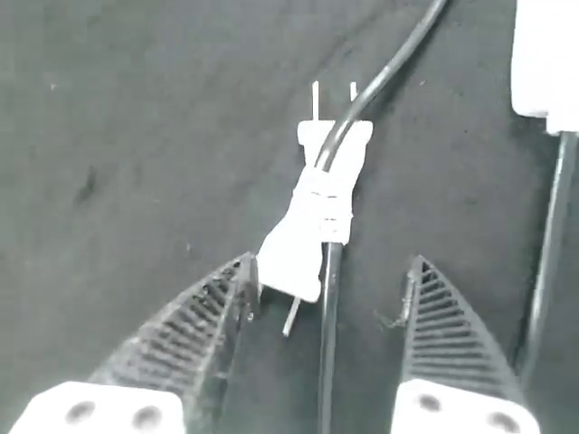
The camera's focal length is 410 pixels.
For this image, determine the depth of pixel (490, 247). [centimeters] 13 cm.
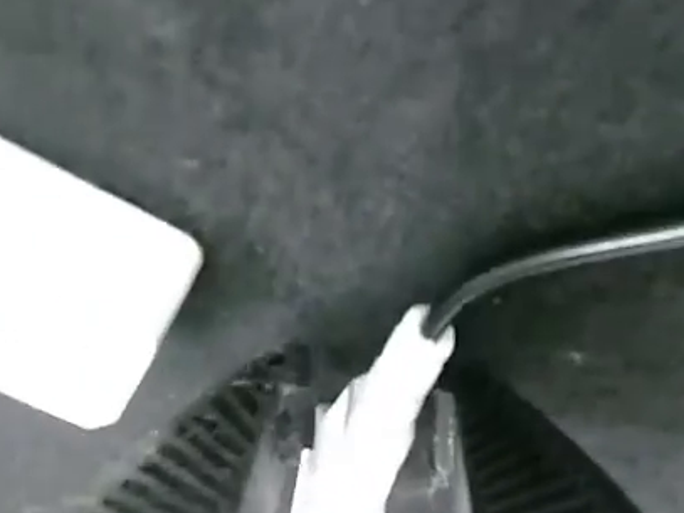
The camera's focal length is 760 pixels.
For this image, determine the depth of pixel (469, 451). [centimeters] 10 cm.
